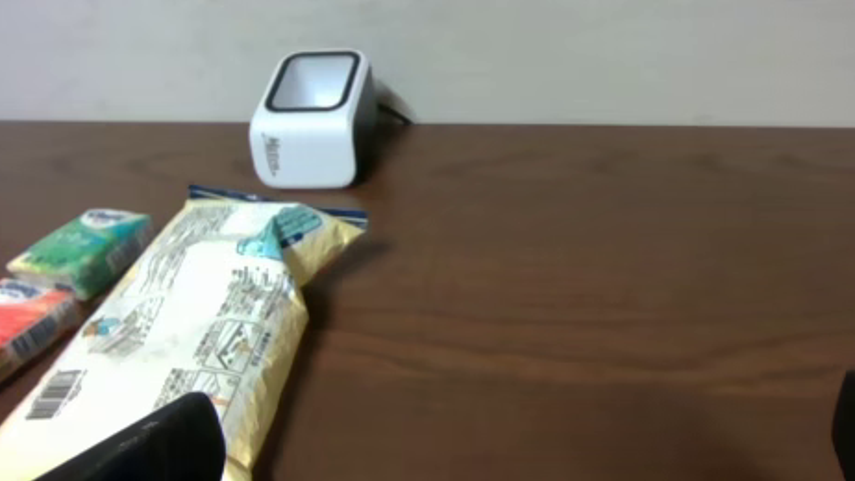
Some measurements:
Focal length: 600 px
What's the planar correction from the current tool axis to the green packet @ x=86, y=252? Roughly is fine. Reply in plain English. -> In the end effector's frame, pointing the fingers straight at the green packet @ x=86, y=252 calls for a shift of 28 cm to the left and 11 cm down.
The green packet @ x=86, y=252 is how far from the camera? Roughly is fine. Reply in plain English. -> The depth of the green packet @ x=86, y=252 is 39 cm.
